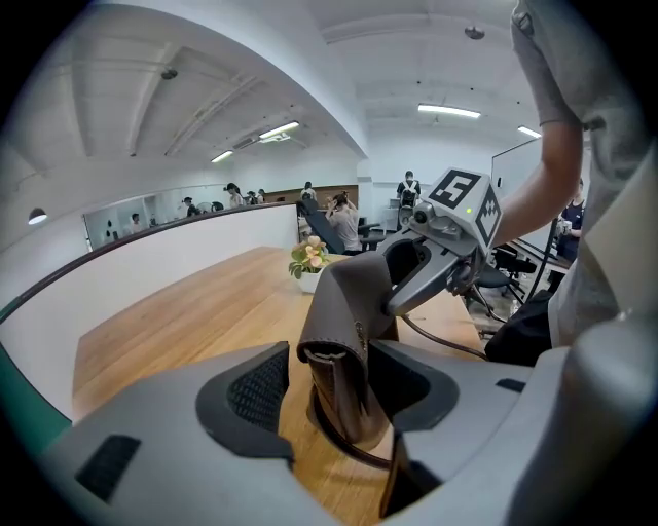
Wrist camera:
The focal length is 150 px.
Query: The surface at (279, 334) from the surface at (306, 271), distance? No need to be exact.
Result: 18 cm
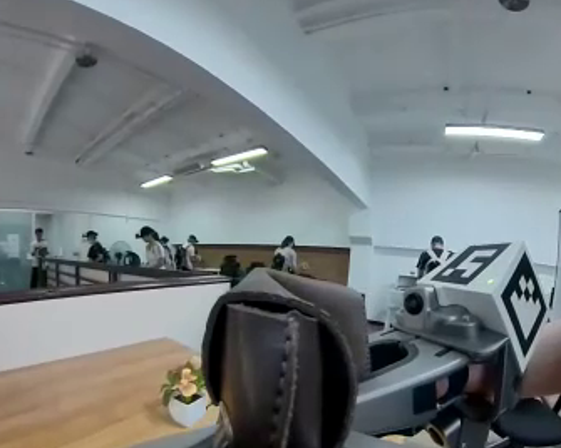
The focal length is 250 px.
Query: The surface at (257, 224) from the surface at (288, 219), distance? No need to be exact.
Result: 74 cm
